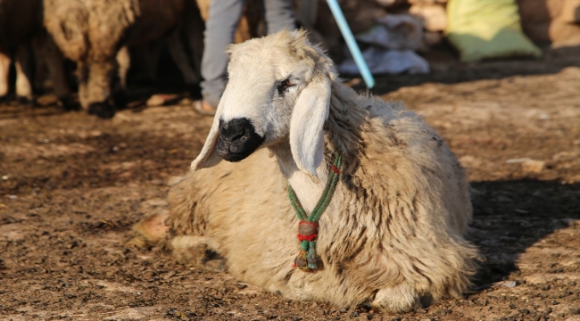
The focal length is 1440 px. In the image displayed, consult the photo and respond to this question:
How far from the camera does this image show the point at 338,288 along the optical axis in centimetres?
617

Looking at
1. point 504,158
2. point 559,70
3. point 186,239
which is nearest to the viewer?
point 186,239

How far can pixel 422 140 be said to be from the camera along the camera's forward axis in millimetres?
6668

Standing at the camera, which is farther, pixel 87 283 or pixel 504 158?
pixel 504 158

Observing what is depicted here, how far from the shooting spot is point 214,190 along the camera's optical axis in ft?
25.3

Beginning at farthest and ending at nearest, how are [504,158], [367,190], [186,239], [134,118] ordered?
[134,118]
[504,158]
[186,239]
[367,190]

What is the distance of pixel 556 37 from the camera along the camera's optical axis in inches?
862

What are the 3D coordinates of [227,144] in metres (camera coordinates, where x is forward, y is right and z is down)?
(5.55, -0.24, -0.06)

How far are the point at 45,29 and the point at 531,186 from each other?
622 cm

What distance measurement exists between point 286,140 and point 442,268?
2.83ft

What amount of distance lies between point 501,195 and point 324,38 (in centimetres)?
1026

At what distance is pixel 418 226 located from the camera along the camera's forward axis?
6.21 m

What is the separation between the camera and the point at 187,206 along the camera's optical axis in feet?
25.9

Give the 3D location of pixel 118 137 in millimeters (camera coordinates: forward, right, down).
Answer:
(12812, -1528, -202)

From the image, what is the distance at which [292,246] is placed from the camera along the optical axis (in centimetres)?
644

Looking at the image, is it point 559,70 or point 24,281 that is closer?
point 24,281

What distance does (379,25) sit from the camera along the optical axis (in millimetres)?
19141

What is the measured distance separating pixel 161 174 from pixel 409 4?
10.8 meters

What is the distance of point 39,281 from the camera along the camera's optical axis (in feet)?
22.2

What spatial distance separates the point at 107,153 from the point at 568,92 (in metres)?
5.69

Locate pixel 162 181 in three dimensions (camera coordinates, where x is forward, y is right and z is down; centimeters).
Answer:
(1031, -91, 15)

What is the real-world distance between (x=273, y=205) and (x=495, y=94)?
28.7 feet
